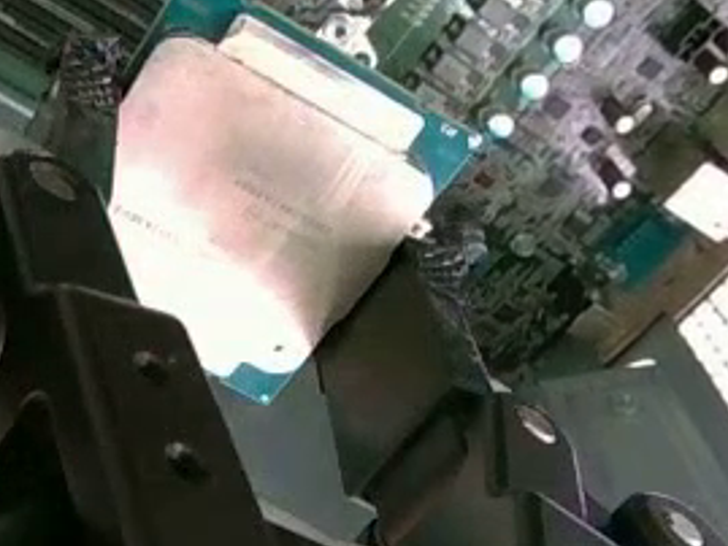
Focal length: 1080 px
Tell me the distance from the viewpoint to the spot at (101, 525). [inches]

around 2.8 inches

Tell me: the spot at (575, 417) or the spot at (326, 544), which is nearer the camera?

the spot at (326, 544)

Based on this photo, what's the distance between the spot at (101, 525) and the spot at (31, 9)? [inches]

around 10.0 inches

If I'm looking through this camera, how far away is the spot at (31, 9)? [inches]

around 11.6 inches

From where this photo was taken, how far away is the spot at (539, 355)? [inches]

around 14.6 inches

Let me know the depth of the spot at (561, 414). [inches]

around 12.6 inches

